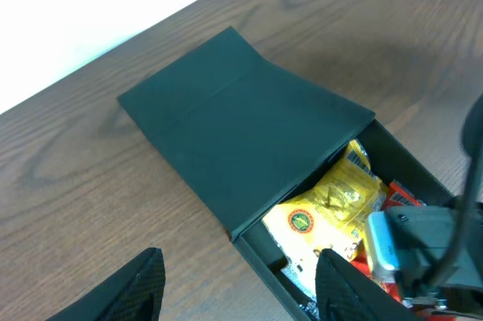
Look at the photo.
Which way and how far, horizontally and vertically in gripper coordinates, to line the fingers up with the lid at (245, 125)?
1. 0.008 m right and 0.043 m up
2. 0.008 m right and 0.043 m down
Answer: 2. 0.008 m right and 0.043 m down
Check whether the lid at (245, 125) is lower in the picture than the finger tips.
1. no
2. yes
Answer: 1. no
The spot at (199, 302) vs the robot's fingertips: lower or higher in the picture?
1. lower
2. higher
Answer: 1. lower
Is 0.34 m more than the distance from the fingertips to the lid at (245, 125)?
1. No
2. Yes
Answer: 2. Yes
